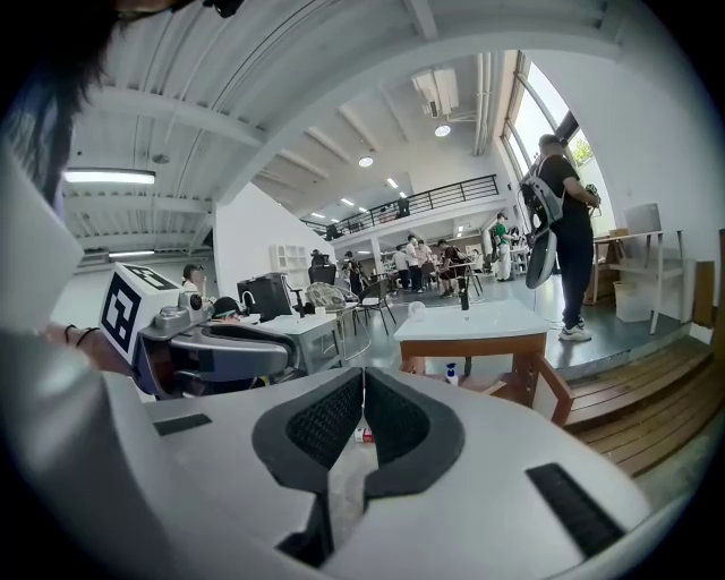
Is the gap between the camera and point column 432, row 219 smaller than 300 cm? No
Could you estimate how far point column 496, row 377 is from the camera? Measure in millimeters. 693 mm from the camera.
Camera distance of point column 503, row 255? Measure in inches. Close to 142.8 in.
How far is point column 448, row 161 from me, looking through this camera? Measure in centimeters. Somewhere near 511.3 cm.
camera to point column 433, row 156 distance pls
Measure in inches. It's roughly 206.5 in from the lens.
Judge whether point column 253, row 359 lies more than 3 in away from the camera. Yes
